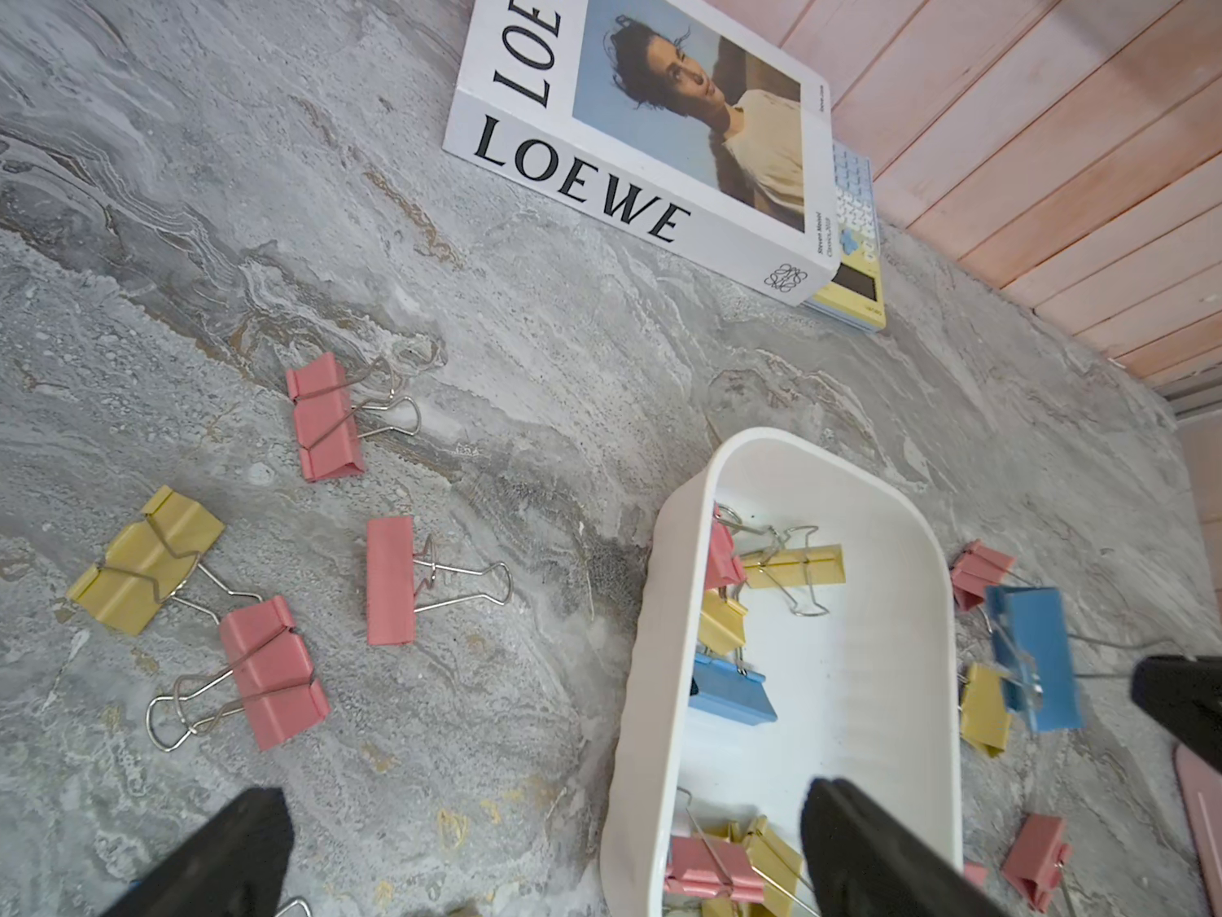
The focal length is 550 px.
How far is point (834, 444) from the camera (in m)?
0.383
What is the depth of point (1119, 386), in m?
0.561
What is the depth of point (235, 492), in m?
0.238
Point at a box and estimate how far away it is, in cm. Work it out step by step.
Pixel: (627, 102)
Edges: (469, 28), (835, 191)
Span in the image = √((835 − 469)² + (191 − 28)²) = 401 px
Real span ≈ 26.2 cm
Distance from the camera = focal length × real span ÷ span in the image = 550 × 26.2 ÷ 401 = 35.9 cm
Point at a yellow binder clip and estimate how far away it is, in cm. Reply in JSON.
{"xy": [985, 716], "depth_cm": 35.2}
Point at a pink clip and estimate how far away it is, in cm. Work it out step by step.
Pixel: (1040, 855)
Edges: (1021, 895), (1058, 817)
Span in the image = √((1058 − 1021)² + (895 − 817)²) = 86 px
Real span ≈ 5.2 cm
Distance from the camera = focal length × real span ÷ span in the image = 550 × 5.2 ÷ 86 = 33.3 cm
